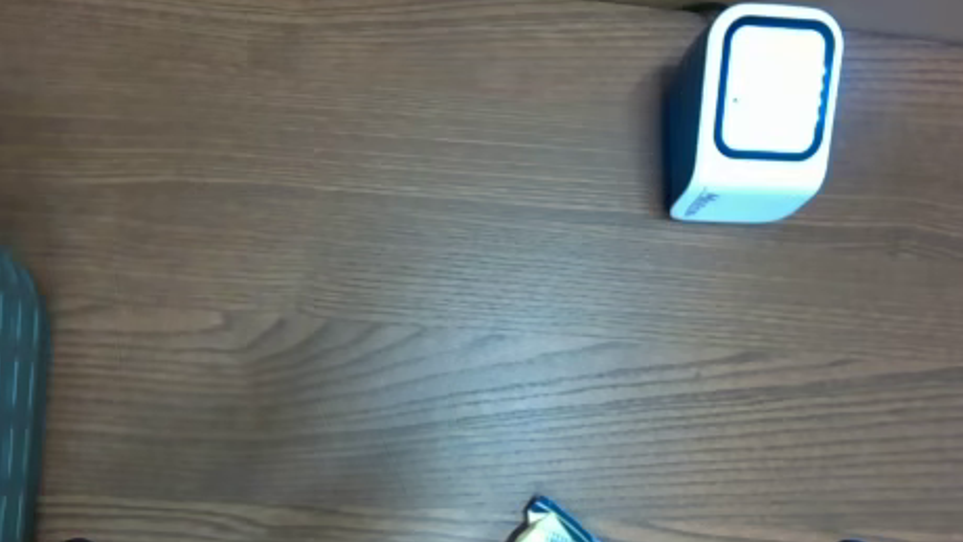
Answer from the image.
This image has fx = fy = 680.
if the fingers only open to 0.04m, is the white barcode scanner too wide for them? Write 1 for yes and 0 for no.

1

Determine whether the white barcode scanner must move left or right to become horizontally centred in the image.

left

